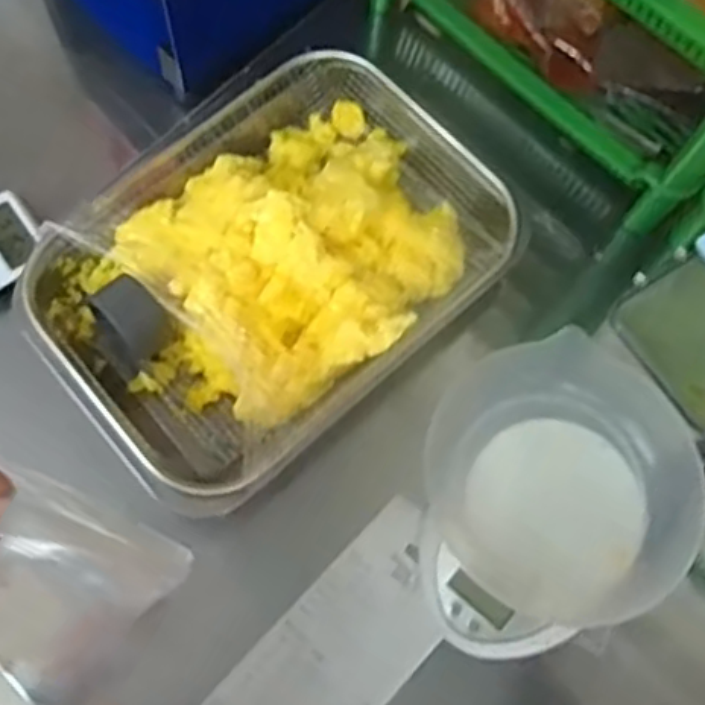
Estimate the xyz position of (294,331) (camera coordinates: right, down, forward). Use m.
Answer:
(-0.041, -0.016, 0.572)

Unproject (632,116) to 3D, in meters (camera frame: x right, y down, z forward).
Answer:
(0.210, -0.183, 0.660)

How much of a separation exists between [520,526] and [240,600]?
0.304 m

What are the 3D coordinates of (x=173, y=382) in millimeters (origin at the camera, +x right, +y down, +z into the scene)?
(-121, 17, 573)

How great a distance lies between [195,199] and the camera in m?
0.573

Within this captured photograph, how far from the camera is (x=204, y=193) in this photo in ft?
1.877

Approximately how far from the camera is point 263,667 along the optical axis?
21.16 inches

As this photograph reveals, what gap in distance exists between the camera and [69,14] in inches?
29.11

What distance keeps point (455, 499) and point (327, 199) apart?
0.684ft

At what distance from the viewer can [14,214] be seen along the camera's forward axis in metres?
0.602

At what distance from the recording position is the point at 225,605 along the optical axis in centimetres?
76.1

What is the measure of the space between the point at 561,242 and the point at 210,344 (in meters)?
0.349

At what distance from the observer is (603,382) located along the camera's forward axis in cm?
55.5

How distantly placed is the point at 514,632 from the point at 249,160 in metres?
0.351

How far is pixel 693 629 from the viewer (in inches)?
23.32

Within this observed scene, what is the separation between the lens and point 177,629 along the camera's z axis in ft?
2.473
